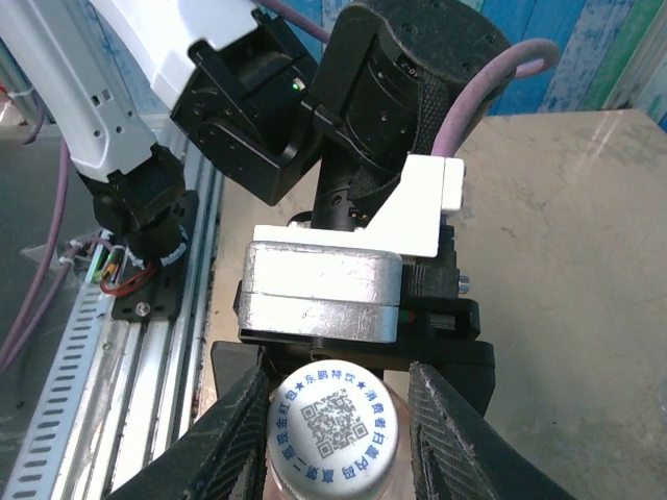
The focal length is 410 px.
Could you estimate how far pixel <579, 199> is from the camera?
about 0.560 meters

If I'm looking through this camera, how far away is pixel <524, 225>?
about 0.529 meters

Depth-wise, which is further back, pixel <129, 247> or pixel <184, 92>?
pixel <129, 247>

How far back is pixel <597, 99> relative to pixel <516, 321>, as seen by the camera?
about 0.322 meters

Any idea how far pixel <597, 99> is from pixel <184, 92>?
about 0.824 meters

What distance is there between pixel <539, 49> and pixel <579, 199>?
about 0.493 meters

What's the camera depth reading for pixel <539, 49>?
about 0.145 meters

